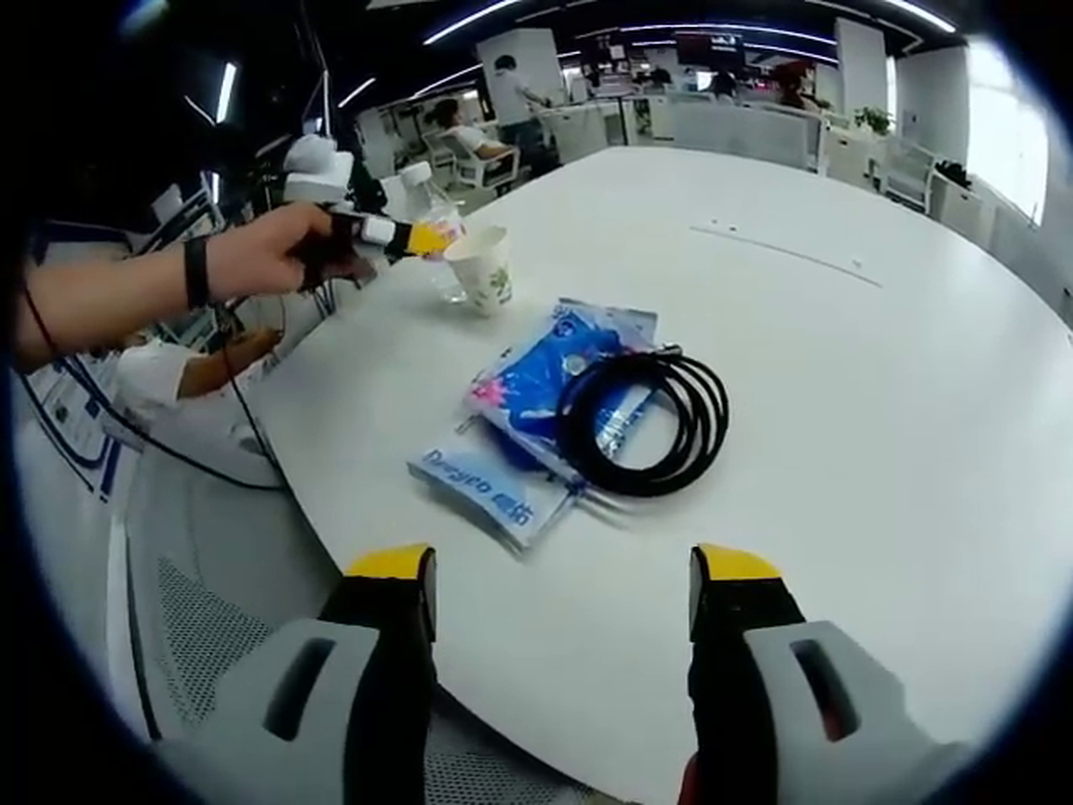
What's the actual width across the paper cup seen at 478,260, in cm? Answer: 5.2 centimeters.
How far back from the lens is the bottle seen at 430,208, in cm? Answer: 32.1 centimeters.
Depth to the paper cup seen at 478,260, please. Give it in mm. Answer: 316 millimeters.
